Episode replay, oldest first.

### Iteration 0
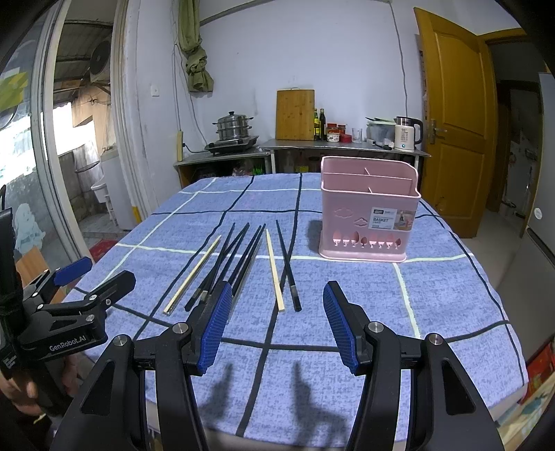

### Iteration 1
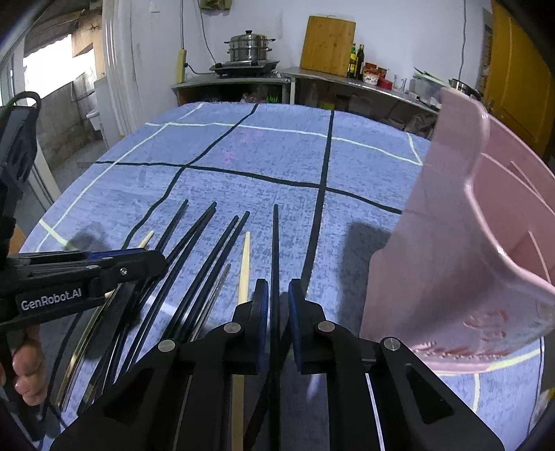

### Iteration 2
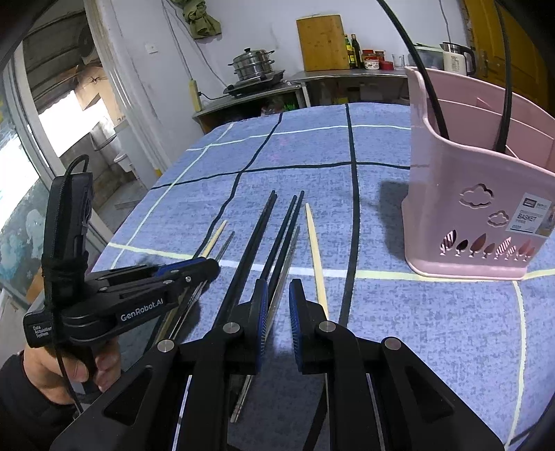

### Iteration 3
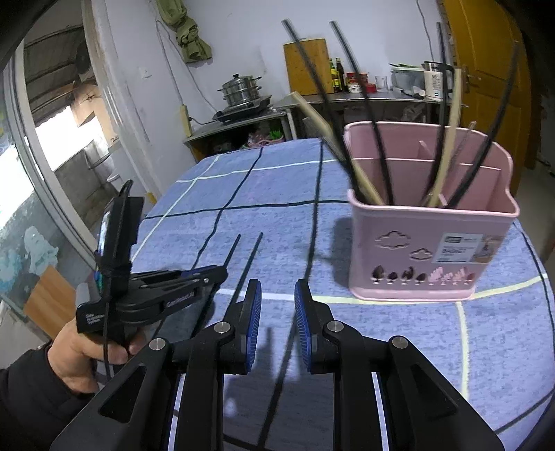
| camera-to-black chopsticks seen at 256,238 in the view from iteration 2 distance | 219 millimeters. |
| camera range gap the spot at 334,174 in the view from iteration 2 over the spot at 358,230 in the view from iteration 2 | 67 millimeters. |
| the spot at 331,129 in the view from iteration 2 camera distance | 360 millimeters. |
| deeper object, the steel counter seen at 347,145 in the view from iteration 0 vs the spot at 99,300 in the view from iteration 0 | The steel counter seen at 347,145 in the view from iteration 0. |
